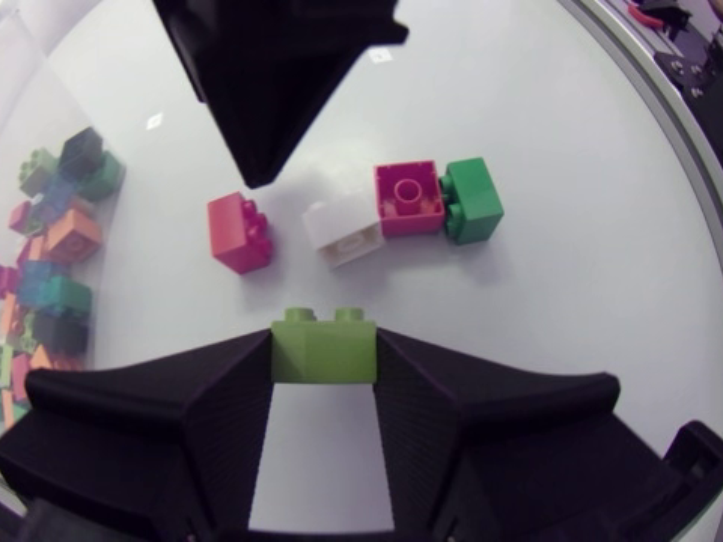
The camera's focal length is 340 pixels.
[request] camera-to-point (347, 432) minus camera-to-lime-green two-stud duplo brick at (324, 345)?
Options: 0.084 metres | 0.035 metres | 0.054 metres
[reply] 0.054 metres
[request] camera-to-point (433, 103) minus camera-to-point (558, 200), in m?
[reply] 0.028 metres
[request] camera-to-point (496, 45) minus camera-to-point (407, 241)?
Options: 0.019 metres | 0.039 metres
[reply] 0.039 metres
[request] camera-to-point (348, 152) minus camera-to-point (395, 300)?
Options: 0.016 metres | 0.005 metres | 0.028 metres | 0.009 metres
[reply] 0.028 metres
